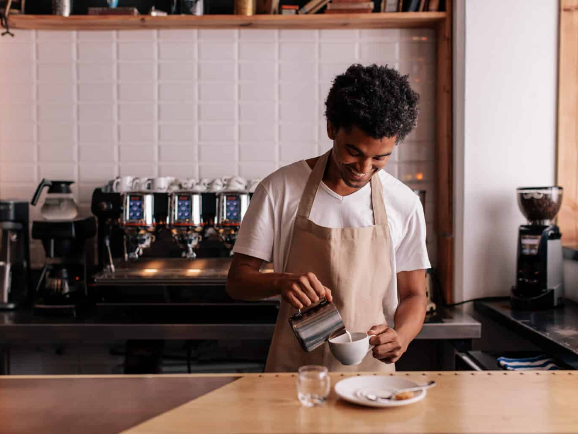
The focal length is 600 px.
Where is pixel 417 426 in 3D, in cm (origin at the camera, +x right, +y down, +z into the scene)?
(26, 42, 121)

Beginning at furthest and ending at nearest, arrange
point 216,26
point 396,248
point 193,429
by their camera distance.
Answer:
point 216,26 → point 396,248 → point 193,429

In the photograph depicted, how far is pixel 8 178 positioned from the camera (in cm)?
324

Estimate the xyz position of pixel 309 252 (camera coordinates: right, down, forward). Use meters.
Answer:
(0.06, 0.11, 1.84)

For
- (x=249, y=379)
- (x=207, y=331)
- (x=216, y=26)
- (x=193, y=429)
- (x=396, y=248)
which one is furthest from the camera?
(x=216, y=26)

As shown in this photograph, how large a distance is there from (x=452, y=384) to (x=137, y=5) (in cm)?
268

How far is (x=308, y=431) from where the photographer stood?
118 centimetres

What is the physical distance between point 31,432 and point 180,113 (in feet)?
7.43

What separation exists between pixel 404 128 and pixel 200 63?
1896 millimetres

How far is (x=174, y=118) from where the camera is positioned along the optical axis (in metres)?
3.25

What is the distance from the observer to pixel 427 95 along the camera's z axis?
129 inches

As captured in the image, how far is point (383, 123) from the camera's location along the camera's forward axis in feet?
5.11

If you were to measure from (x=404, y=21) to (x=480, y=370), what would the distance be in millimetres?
1836

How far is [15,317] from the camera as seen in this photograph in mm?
2690

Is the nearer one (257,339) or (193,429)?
(193,429)

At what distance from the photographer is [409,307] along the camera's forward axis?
183cm

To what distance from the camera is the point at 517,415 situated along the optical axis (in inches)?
50.1

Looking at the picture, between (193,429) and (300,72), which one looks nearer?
(193,429)

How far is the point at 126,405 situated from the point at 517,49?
97.7 inches

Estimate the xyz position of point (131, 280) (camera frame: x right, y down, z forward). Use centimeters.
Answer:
(-70, 28, 266)

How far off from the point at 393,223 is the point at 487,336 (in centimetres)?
150

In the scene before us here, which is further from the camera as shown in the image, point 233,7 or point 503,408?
point 233,7

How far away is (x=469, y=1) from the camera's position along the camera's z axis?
2.90 meters
